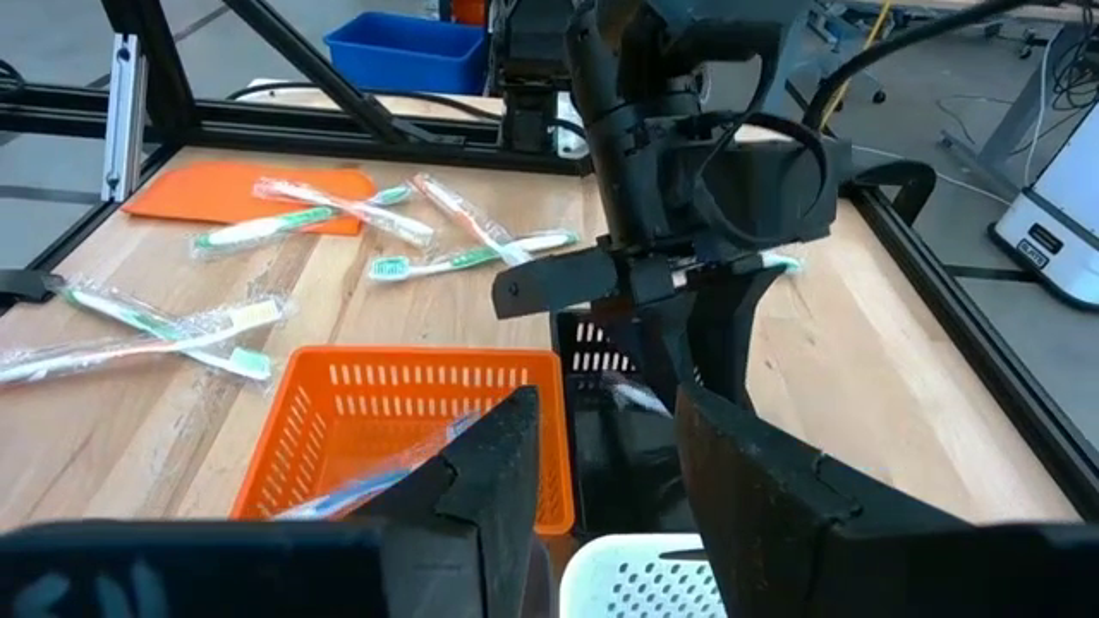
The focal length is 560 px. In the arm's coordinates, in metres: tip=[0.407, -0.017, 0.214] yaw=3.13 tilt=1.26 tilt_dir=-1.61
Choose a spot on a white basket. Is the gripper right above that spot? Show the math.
White basket: pixel (620, 582)
Spot straight below the gripper: below the picture
Gap right in the picture: about 0.030 m
Gap up in the picture: about 0.037 m
Picture right, in the arm's axes = (cos(yaw), sin(yaw)) = (cos(3.13), sin(3.13)) = (-1.000, 0.012)
Picture up, in the arm's axes = (-sin(yaw), cos(yaw)) = (-0.012, -1.000)
Move = gap right * picture right + gap up * picture up = 0.030 * (-1.000, 0.012) + 0.037 * (-0.012, -1.000) = (-0.030, -0.037) m
Target = tip + move = (0.407, -0.017) + (-0.030, -0.037) = (0.377, -0.054) m
Length of the move = sqrt((-0.030)^2 + (-0.037)^2) = 0.048 m
Lined up (within 0.02 m)? 0.048 >= 0.02, so no
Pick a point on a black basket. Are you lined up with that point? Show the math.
Black basket: pixel (627, 483)
Spot straight below the gripper: below the picture
Gap right in the picture: about 0.050 m
Gap up in the picture: about 0.122 m
Picture right, in the arm's axes = (cos(yaw), sin(yaw)) = (cos(3.13), sin(3.13)) = (-1.000, 0.012)
Picture up, in the arm's axes = (-sin(yaw), cos(yaw)) = (-0.012, -1.000)
Move = gap right * picture right + gap up * picture up = 0.050 * (-1.000, 0.012) + 0.122 * (-0.012, -1.000) = (-0.051, -0.121) m
Target = tip + move = (0.407, -0.017) + (-0.051, -0.121) = (0.356, -0.138) m
Length of the move = sqrt((-0.051)^2 + (-0.121)^2) = 0.131 m
Lined up (within 0.02 m)? 0.131 >= 0.02, so no
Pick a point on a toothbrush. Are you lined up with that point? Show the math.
Toothbrush: pixel (390, 268)
Spot straight below the gripper: below the picture
Gap right in the picture: about -0.129 m
Gap up in the picture: about 0.302 m
Picture right, in the arm's axes = (cos(yaw), sin(yaw)) = (cos(3.13), sin(3.13)) = (-1.000, 0.012)
Picture up, in the arm's axes = (-sin(yaw), cos(yaw)) = (-0.012, -1.000)
Move = gap right * picture right + gap up * picture up = -0.129 * (-1.000, 0.012) + 0.302 * (-0.012, -1.000) = (0.125, -0.304) m
Target = tip + move = (0.407, -0.017) + (0.125, -0.304) = (0.532, -0.321) m
Length of the move = sqrt(0.125^2 + (-0.304)^2) = 0.329 m
Lined up (within 0.02 m)? 0.329 >= 0.02, so no
